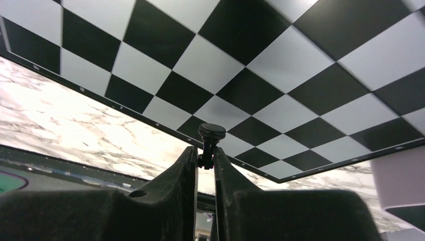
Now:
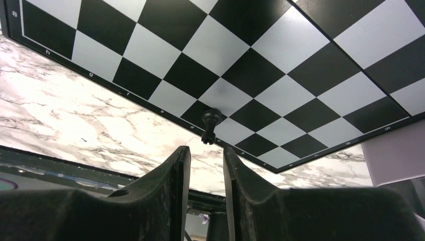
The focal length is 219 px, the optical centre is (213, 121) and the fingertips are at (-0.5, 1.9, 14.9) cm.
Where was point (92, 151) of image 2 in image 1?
[95, 154]
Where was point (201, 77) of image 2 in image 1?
[195, 94]
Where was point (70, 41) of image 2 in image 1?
[56, 58]
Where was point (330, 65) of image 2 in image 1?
[334, 86]
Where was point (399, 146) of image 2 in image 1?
[411, 168]
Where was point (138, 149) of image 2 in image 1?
[138, 154]
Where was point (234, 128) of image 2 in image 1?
[232, 142]
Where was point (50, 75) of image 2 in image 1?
[45, 85]
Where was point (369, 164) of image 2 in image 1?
[377, 182]
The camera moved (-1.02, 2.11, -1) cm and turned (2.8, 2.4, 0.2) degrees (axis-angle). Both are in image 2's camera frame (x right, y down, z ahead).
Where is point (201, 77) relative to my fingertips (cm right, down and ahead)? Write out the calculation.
Same point in image 1: (195, 94)
Lens distortion: small
Without the rotation = (195, 94) rotated by (-2.8, -2.4, -0.2) degrees = (186, 105)
Disparity in y = 105 - 77 = 28 px
Pixels from centre = 105 - 121 = -16 px
Depth = (focal length × move down - pixels from centre × move ahead) / disparity = (219 × 2.11 - (-16) × (-1)) / 28 = (462.09 - 16) / 28 = 446.09 / 28 = 15.9 cm
Right of the camera = (x - centre x) × depth / focal length = (201 - 213) × 15.9 / 219 = -0.9 cm
Down from the camera = (y - centre y) × depth / focal length = (77 - 121) × 15.9 / 219 = -3.2 cm
Offset = (right, down, depth) - fingertips = (-0.9, -3.2, 15.9) - (-0.5, 1.9, 14.9) = (-0.4, -5.1, 1.0) cm
Between the fingers? no
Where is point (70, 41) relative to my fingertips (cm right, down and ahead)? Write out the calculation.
Same point in image 1: (56, 58)
Lens distortion: small
Without the rotation = (56, 58) rotated by (-2.8, -2.4, -0.2) degrees = (44, 68)
Disparity in y = 68 - 41 = 27 px
Pixels from centre = 68 - 121 = -53 px
Depth = (focal length × move down - pixels from centre × move ahead) / disparity = (219 × 2.11 - (-53) × (-1)) / 27 = (462.09 - 53) / 27 = 409.09 / 27 = 15.2 cm
Right of the camera ≈ -10.1 cm
Down from the camera ≈ -5.6 cm
Offset = (right, down, depth) - fingertips = (-10.1, -5.6, 15.2) - (-0.5, 1.9, 14.9) = (-9.6, -7.5, 0.3) cm
Between the fingers? no
